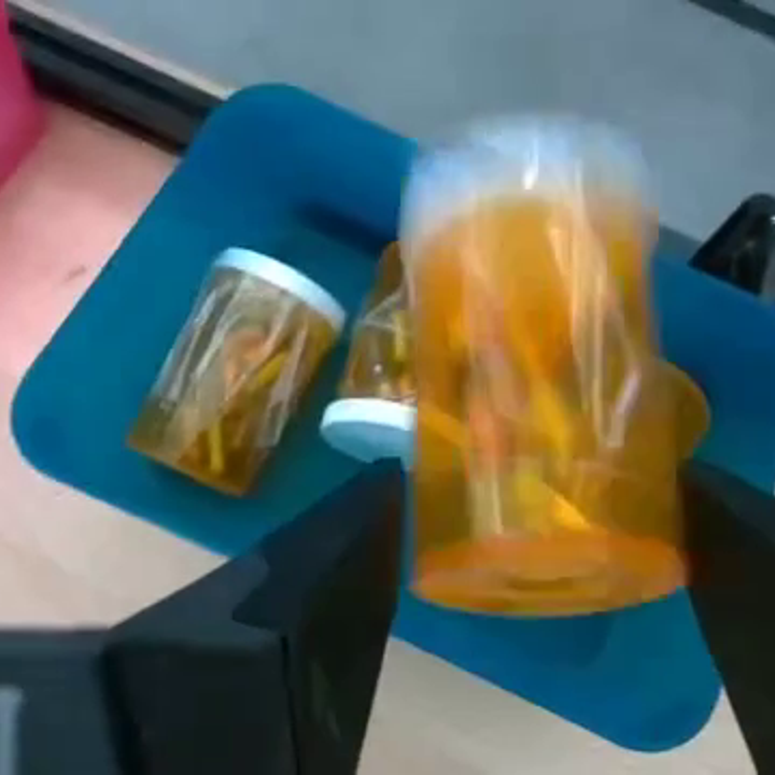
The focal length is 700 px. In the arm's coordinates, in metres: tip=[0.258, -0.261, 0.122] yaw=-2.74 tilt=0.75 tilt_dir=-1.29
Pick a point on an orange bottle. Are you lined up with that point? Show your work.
Orange bottle: at (539, 377)
Going straight down, the gripper lands at: (535, 507)
Offset right in the image ≈ -0.003 m
Offset up in the image ≈ 0.012 m
Image right, in the arm's axes = (cos(yaw), sin(yaw)) = (cos(-2.74), sin(-2.74)) = (-0.920, -0.391)
Image up, in the arm's axes = (-sin(yaw), cos(yaw)) = (0.391, -0.920)
Move = offset right × image right + offset up × image up = -0.003 × (-0.920, -0.391) + 0.012 × (0.391, -0.920) = (0.007, -0.010) m
New position = tip + move = (0.258, -0.261) + (0.007, -0.010) = (0.265, -0.271) m
Length of the move = √(0.007² + (-0.010)²) = 0.012 m
Lined up (within 0.02 m)? 0.012 < 0.02, so yes
